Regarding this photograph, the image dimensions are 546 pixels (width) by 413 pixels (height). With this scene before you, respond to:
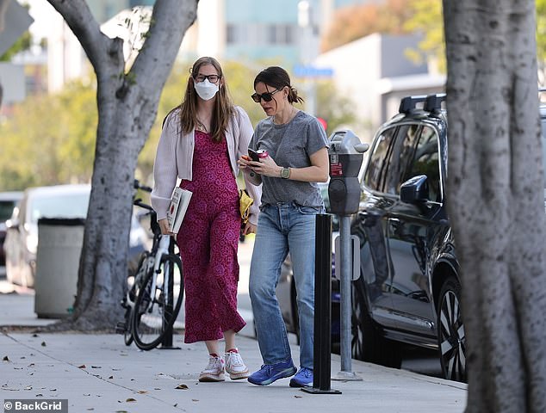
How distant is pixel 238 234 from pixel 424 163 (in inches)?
108

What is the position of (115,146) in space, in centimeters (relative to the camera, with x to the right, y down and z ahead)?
(-141, -54, 2559)

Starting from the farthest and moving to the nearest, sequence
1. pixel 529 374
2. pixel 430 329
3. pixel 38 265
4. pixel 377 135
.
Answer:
pixel 38 265
pixel 377 135
pixel 430 329
pixel 529 374

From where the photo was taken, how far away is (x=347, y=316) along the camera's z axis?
17375 millimetres

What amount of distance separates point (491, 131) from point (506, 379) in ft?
3.26

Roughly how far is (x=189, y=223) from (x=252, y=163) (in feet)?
4.93

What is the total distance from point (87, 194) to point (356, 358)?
22814mm

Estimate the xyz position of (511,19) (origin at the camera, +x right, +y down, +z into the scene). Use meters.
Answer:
(0.95, -0.75, 11.35)

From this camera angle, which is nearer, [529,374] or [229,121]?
[529,374]

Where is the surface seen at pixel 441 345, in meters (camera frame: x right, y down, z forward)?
(1.07, 0.89, 18.19)

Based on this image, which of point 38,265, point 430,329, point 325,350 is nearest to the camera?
point 325,350

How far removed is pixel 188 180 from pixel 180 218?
38cm

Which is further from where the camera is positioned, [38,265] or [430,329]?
[38,265]

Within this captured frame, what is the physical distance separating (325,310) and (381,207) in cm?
523

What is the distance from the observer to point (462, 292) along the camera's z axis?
38.0 feet

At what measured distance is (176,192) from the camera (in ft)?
57.6

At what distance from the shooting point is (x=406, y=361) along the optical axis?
2398 cm

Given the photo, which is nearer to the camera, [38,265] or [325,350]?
[325,350]

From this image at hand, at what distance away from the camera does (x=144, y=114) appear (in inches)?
1014

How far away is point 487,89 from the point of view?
11344 mm

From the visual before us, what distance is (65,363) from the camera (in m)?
19.4

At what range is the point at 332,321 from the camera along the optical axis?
77.6ft

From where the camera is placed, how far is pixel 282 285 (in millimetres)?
24984
